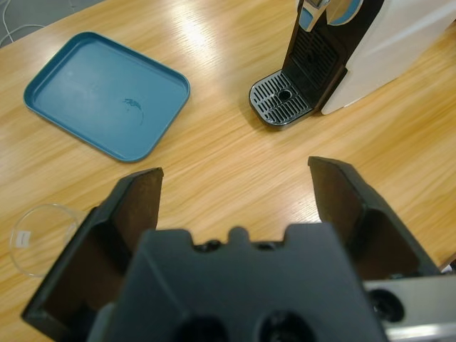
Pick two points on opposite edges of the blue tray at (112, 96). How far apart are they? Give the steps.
Real size ≈ 17.2 cm
Edge pixels: (81, 138), (131, 50)
Size in pixels = √((131 - 81)² + (138 - 50)²) = 101 px
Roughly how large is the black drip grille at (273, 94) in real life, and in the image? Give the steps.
Real size ≈ 8.0 cm
Edge pixels: (263, 79), (291, 121)
Size in pixels = √((291 - 263)² + (121 - 79)²) = 50 px
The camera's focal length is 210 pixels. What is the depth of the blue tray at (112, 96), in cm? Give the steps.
Depth = focal length × real size / size in pixels = 210 × 17.2 / 101 = 35.8 cm
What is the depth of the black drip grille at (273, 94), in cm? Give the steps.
Depth = focal length × real size / size in pixels = 210 × 8.0 / 50 = 33.6 cm
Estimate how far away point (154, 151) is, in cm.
32.0
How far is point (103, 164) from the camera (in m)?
0.314
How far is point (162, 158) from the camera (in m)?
0.318
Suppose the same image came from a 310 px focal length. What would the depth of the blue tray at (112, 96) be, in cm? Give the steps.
Depth = focal length × real size / size in pixels = 310 × 17.2 / 101 = 52.8 cm
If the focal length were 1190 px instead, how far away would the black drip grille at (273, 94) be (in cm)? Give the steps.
Depth = focal length × real size / size in pixels = 1190 × 8.0 / 50 = 190.4 cm
